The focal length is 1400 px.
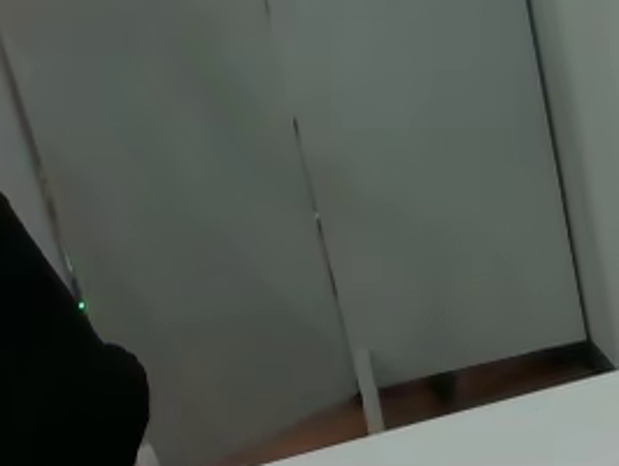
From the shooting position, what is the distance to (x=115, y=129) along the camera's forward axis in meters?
2.005

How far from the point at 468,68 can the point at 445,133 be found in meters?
0.104

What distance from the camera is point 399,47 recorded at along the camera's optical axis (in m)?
1.963

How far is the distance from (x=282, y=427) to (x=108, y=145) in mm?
518

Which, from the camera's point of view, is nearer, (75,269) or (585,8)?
(585,8)

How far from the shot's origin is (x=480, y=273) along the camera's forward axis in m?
2.118

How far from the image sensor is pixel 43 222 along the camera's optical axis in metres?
2.033

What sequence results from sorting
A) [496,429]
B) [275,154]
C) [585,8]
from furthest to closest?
[275,154]
[585,8]
[496,429]

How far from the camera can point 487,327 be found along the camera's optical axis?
7.075 ft

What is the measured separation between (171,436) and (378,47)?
2.237 feet

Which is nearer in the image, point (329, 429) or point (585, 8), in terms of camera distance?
point (585, 8)

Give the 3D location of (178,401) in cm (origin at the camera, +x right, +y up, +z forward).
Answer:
(-19.7, -25.4, 217.0)

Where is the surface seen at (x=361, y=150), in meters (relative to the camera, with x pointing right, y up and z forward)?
(0.075, 0.119, 2.030)

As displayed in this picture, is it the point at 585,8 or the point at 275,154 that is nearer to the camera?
the point at 585,8

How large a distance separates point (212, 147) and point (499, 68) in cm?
42.4

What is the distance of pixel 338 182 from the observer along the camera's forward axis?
205.1 cm

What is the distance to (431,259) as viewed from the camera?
2108 millimetres

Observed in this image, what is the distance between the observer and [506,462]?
0.686 metres

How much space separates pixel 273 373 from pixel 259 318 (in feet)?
0.321

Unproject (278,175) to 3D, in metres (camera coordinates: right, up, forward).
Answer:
(-0.046, 0.083, 2.045)

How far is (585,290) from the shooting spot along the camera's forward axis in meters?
2.030

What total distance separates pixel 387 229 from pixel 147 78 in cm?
41.4

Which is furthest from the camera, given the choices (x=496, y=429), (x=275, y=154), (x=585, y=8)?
(x=275, y=154)
